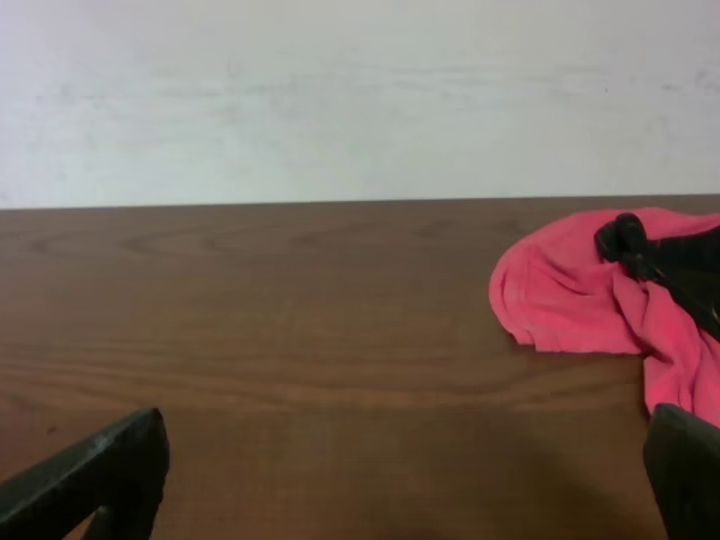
1. By how much does the camera's distance to point (x=534, y=158) exceed its distance to point (x=624, y=407)? Use meters. Return JSON.
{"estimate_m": 0.273}
2. By how much does the camera's distance to point (x=318, y=141) exceed its distance to point (x=675, y=462)? Use meters. Return JSON.
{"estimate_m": 0.513}
3. What's the camera's distance to point (x=320, y=239)? Use meters. Return JSON.
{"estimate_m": 0.542}
4. What's the camera depth reading for point (x=84, y=105)? Use meters. Return JSON.
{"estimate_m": 0.606}
